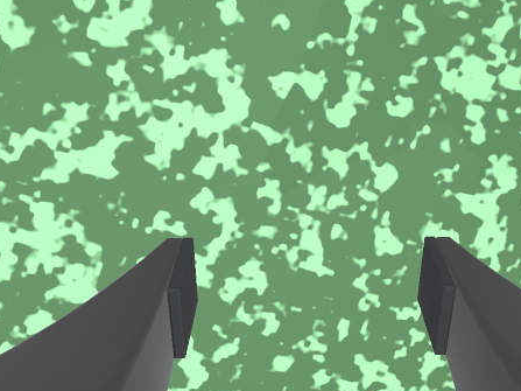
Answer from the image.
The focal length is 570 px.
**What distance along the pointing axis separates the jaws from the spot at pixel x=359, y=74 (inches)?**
1.5 inches

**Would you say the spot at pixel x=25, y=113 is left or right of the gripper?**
Left

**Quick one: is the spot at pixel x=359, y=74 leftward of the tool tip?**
No

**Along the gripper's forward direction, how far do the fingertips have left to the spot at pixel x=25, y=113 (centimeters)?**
2.8 centimeters

